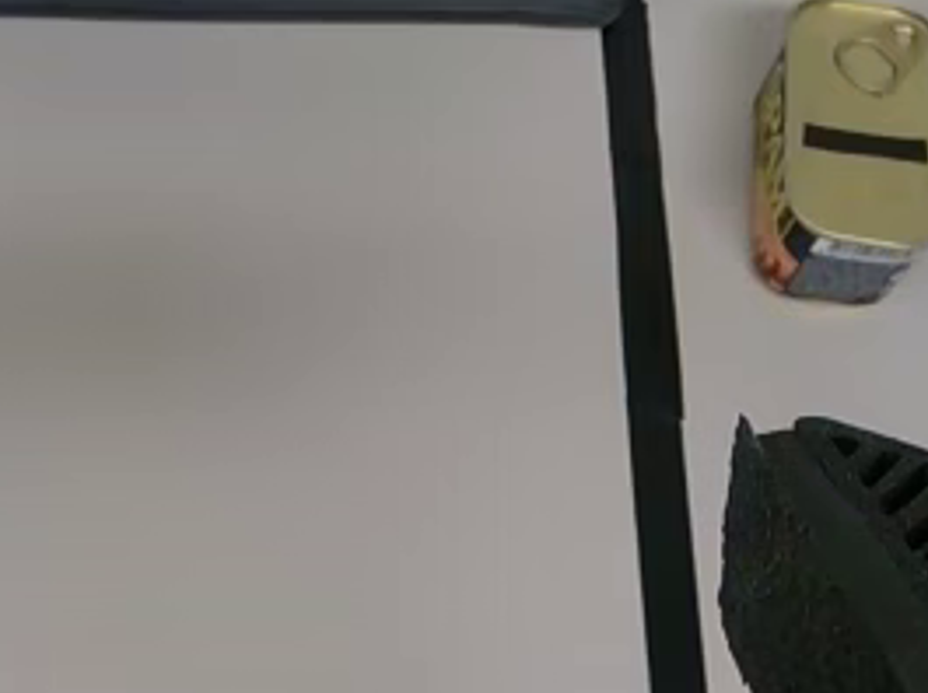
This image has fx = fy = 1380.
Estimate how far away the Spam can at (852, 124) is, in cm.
50.0
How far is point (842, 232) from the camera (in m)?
0.448
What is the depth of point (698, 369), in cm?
47.8
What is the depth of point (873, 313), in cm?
48.9
